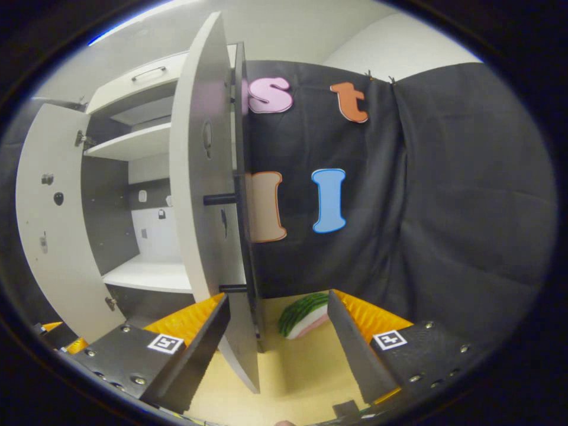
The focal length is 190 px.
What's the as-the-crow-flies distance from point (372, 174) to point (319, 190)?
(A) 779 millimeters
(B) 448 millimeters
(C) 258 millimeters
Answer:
(C) 258 millimeters
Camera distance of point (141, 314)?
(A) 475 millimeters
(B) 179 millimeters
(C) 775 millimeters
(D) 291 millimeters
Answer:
(A) 475 millimeters
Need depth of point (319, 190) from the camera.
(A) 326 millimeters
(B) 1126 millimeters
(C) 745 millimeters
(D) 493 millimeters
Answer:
(C) 745 millimeters
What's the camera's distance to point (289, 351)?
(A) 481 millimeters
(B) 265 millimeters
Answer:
(A) 481 millimeters
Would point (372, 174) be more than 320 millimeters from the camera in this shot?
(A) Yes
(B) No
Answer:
(A) Yes
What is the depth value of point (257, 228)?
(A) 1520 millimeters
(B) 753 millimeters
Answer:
(B) 753 millimeters
